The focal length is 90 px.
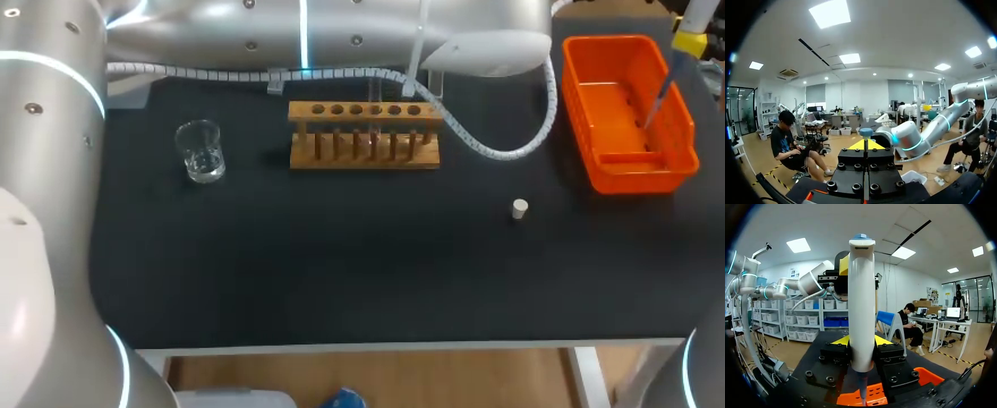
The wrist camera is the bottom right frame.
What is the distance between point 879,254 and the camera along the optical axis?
8.341 feet

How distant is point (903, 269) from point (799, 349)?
4.47m

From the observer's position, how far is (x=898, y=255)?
7.941ft

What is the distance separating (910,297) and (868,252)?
3779 mm

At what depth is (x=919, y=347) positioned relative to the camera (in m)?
1.42

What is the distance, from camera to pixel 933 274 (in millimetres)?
3549

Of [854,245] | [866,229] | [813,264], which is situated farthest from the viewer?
[813,264]

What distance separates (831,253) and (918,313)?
3090 millimetres

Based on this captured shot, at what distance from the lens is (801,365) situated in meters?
0.30

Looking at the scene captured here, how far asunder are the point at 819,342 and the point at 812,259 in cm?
296.0

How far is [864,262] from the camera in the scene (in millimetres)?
72

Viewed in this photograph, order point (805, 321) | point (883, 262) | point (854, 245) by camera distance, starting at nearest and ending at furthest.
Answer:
1. point (854, 245)
2. point (805, 321)
3. point (883, 262)

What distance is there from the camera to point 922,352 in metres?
1.37

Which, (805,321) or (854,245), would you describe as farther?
(805,321)

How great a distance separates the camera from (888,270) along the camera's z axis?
3.11 meters

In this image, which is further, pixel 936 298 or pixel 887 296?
pixel 936 298

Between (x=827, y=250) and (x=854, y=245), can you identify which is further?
(x=827, y=250)

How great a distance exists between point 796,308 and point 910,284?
4120 mm

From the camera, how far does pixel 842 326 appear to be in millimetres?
2109

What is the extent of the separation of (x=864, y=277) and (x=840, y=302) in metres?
2.18

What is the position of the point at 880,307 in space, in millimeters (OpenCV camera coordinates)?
(584, 141, 2955)

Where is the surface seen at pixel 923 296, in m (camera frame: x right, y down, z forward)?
(2.862, -0.339, 3.514)

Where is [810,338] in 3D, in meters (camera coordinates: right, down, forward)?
(-1.361, 0.903, 1.910)
